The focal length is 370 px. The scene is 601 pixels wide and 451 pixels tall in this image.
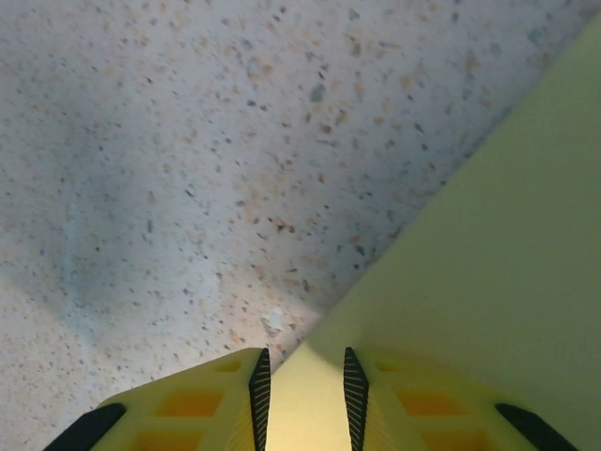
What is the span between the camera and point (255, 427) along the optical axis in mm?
72

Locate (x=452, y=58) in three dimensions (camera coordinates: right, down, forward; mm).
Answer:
(33, -38, 80)

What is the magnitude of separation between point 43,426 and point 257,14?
27.2 cm

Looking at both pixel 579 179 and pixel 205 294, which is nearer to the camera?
pixel 579 179

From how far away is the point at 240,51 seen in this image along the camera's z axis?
0.109 meters

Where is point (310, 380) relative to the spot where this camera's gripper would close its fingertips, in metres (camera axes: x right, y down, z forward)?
(0.001, 0.012, 0.021)

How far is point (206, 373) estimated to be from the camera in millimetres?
75

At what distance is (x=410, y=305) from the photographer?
3.66 inches

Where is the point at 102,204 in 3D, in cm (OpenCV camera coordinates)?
(-8.6, -1.1, 15.8)

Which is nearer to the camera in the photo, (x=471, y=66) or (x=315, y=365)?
(x=471, y=66)

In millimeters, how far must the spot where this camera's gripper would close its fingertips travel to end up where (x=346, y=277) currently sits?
26

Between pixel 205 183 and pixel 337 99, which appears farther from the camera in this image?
pixel 205 183

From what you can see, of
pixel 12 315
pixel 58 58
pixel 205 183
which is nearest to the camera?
pixel 205 183

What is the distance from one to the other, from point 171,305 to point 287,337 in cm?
5.5

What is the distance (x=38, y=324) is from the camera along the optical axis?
0.694 feet

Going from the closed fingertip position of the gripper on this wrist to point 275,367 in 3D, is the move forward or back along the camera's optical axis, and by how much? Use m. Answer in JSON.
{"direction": "forward", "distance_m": 0.029}

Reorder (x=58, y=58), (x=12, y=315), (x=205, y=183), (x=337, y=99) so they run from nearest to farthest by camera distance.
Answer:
(x=337, y=99) → (x=205, y=183) → (x=58, y=58) → (x=12, y=315)

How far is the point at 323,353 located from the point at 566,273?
6.6 centimetres

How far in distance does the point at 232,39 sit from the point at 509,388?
118 millimetres

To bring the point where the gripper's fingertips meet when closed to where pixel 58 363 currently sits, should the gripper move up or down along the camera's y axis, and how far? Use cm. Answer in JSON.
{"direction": "down", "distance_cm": 4.1}

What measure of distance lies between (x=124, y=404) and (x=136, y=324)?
106mm

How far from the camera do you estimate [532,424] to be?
0.056 m

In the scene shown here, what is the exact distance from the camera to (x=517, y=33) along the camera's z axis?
7.4cm

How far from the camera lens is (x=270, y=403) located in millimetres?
125

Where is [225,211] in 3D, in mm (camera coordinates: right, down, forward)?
(-25, -6, 122)

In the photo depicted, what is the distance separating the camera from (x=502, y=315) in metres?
0.081

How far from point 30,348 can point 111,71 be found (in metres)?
0.181
